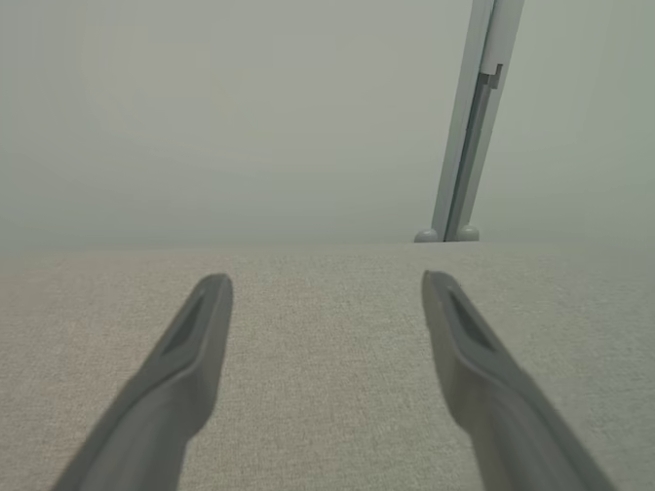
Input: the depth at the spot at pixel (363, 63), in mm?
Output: 653
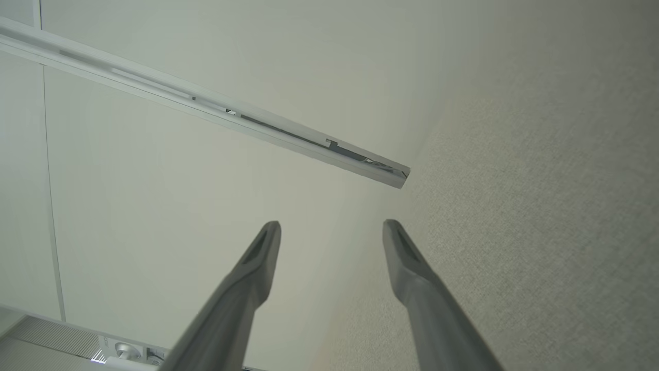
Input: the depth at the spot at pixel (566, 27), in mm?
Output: 210
